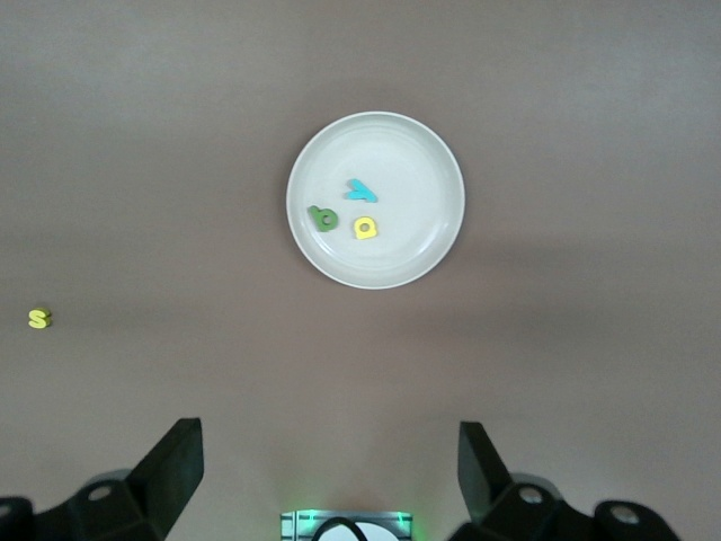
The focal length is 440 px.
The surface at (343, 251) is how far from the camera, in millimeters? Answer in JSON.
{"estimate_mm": 519}
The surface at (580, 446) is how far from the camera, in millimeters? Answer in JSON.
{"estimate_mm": 619}
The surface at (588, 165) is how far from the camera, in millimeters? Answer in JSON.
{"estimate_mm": 504}
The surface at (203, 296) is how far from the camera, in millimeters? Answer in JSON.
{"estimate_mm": 536}
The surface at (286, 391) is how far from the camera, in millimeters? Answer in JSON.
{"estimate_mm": 579}
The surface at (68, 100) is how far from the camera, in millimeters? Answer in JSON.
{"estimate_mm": 465}
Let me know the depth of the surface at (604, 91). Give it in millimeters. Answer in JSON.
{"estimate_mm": 481}
